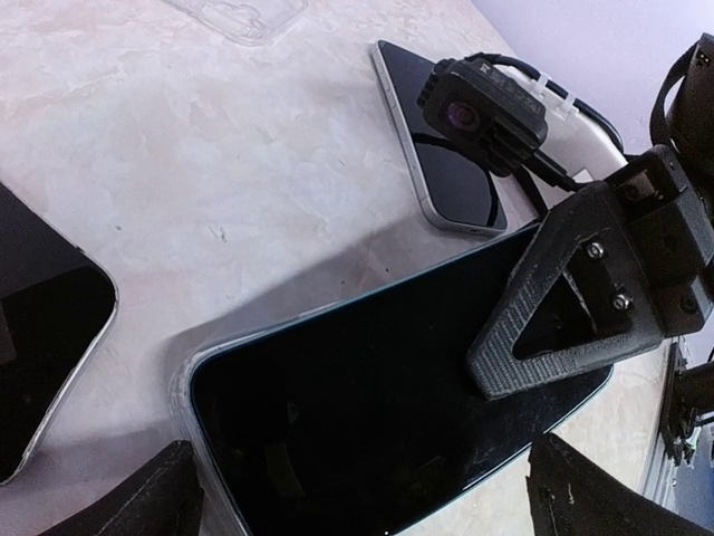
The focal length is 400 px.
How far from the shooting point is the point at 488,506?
0.15 m

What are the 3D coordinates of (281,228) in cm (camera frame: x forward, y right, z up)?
(14.8, -2.9, 1.5)

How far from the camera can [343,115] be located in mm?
198

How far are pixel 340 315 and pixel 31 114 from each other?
136mm

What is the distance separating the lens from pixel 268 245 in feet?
0.47

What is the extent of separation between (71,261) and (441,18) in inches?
17.47

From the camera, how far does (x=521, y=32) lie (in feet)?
1.82

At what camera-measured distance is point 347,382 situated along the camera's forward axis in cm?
10.5

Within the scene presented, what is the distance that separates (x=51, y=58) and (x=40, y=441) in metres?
0.15

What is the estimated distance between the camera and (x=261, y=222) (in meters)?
0.14

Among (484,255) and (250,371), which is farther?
(484,255)

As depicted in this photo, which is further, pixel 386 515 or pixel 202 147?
pixel 202 147

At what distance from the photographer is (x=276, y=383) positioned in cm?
10.0

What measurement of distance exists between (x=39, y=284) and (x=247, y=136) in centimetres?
10.3

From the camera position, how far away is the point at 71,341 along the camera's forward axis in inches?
3.25

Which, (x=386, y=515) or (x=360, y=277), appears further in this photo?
(x=360, y=277)

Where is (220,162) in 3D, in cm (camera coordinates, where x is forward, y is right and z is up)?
(14.4, -5.4, 4.1)

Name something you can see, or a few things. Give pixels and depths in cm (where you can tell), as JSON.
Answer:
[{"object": "table", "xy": [223, 190], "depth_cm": 14.0}, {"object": "clear case", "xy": [185, 385]}, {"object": "phone", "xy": [368, 413], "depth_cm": 10.4}]
